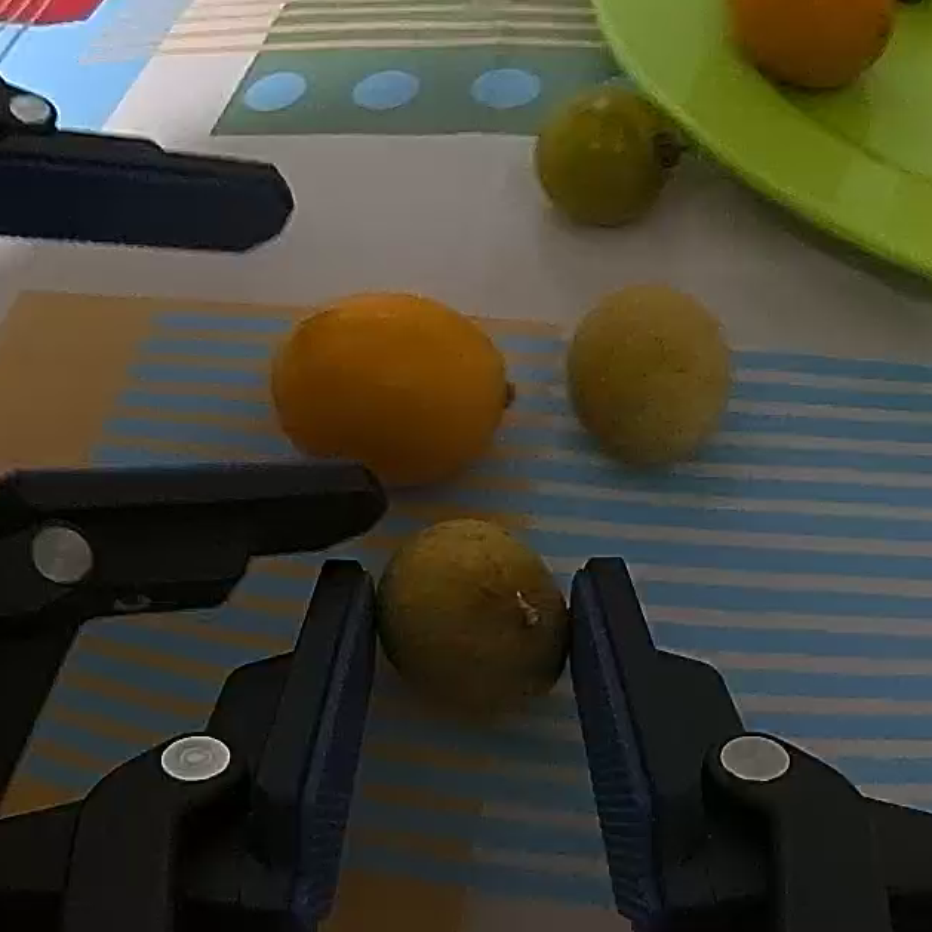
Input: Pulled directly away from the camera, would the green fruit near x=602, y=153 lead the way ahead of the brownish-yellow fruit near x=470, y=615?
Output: Yes.
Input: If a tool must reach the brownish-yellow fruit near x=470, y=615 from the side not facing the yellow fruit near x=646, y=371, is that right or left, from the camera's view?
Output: Left.
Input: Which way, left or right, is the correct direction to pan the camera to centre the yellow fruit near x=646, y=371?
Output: Right.
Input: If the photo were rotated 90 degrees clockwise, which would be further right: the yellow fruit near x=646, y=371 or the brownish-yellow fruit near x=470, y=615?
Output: The yellow fruit.
